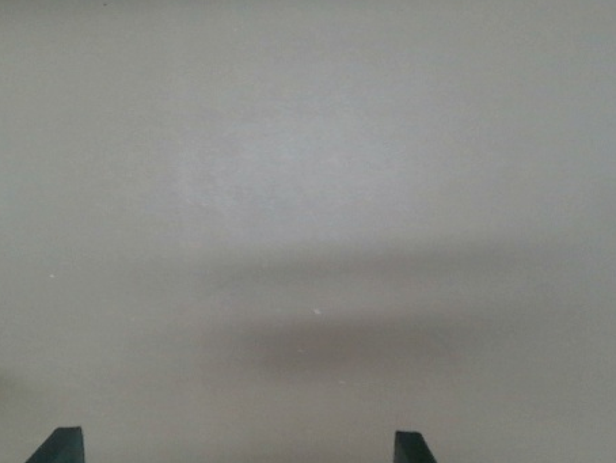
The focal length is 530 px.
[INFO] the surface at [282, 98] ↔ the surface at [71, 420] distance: 0.416 m
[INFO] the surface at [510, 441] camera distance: 0.553 m
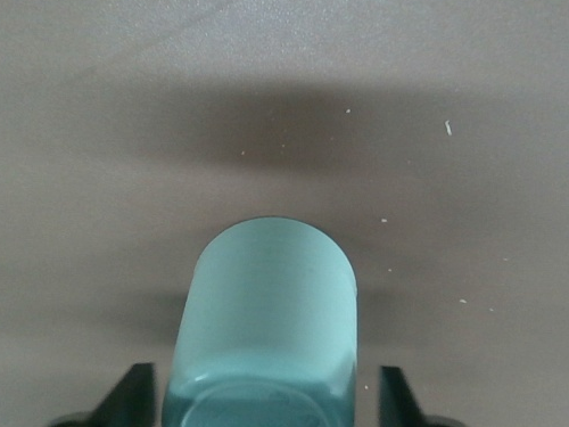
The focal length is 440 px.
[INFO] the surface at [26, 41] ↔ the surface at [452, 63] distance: 0.159 m
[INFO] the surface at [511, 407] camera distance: 0.215 m
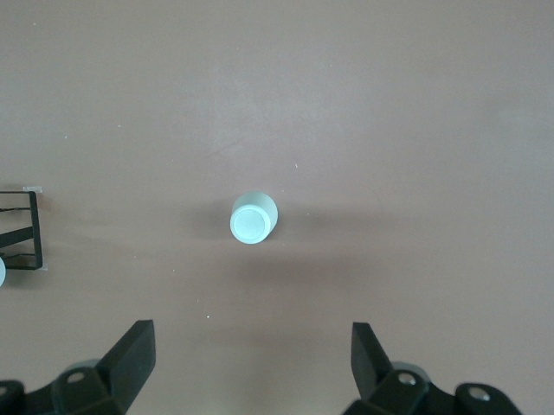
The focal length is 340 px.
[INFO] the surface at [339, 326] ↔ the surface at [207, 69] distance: 0.473 m
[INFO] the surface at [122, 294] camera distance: 0.571 m
